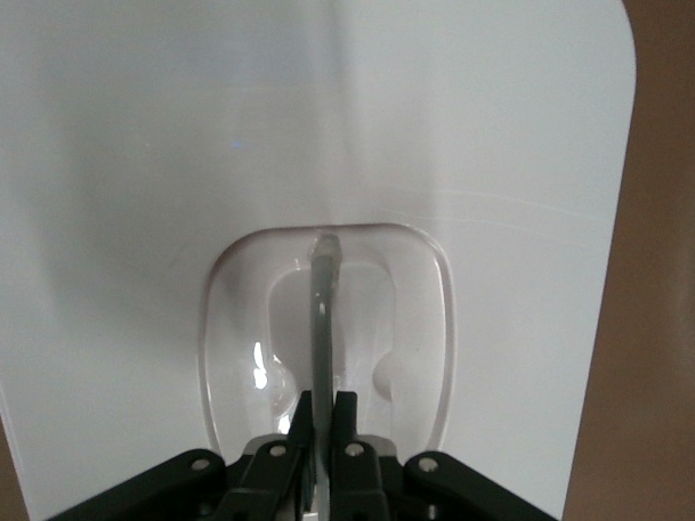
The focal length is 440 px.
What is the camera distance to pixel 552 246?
0.556ft

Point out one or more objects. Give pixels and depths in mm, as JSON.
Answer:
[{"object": "lid", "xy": [369, 312], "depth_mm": 165}]

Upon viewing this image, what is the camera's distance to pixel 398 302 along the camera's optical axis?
6.65 inches

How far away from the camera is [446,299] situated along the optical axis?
0.172 metres

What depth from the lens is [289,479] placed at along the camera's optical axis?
0.344ft

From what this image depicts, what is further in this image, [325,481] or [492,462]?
[492,462]

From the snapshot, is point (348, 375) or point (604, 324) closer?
point (348, 375)

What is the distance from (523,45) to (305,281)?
0.109 m

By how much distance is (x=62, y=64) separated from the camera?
0.420ft

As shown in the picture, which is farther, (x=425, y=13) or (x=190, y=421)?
(x=190, y=421)

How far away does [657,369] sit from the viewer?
42.3 cm

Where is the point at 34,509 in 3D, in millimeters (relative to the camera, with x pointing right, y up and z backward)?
(-117, -93, -165)

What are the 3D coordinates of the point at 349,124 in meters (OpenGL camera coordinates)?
(0.001, 0.047, -0.153)

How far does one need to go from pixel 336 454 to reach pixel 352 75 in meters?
0.118

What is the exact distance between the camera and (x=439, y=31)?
14.3 cm

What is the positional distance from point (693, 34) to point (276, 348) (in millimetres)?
395

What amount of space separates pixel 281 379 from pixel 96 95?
0.111m

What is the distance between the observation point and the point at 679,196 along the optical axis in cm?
37.2
